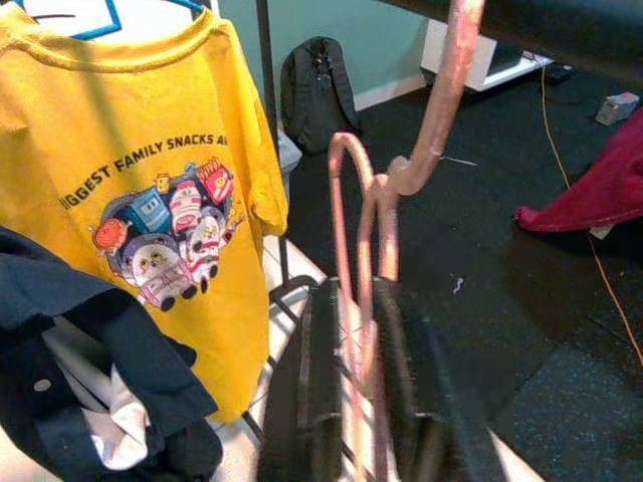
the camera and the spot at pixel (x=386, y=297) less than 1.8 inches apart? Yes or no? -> No
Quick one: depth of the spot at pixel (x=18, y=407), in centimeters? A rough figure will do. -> 32 centimeters
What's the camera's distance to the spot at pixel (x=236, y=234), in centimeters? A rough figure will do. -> 61 centimeters
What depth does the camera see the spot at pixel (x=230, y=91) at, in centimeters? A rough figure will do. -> 52 centimeters
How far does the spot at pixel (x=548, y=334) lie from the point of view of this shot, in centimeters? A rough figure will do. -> 102 centimeters
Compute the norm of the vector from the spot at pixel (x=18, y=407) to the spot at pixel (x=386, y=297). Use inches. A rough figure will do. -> 14 inches
